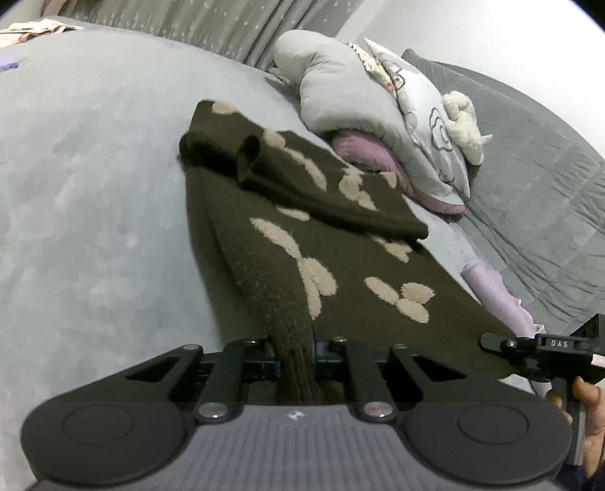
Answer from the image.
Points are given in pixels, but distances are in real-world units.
Prompt: I'd like to know the distance between the spot at (300, 187) and the spot at (359, 39). A rough figure will do.
Response: About 2.60 m, straight-line.

Prompt: quick q: the spot at (418, 128) under 0.92 m from the cam? Return a boolean.
Response: True

Prompt: Please tell me the depth of the spot at (432, 202) as seen from the camera. A rough figure will do.
Response: I'd estimate 0.76 m.

Prompt: Not the pixel distance, the real one: how far is the spot at (127, 336) from the spot at (418, 128)? A rough figure will do.
Response: About 0.75 m apart.

Prompt: Tell me if the spot at (506, 111) is nearer to the camera than 0.5 m. Return a boolean.
Response: False

Prompt: Depth to the spot at (342, 91), please. A rough figure will do.
Response: 0.64 m or so.

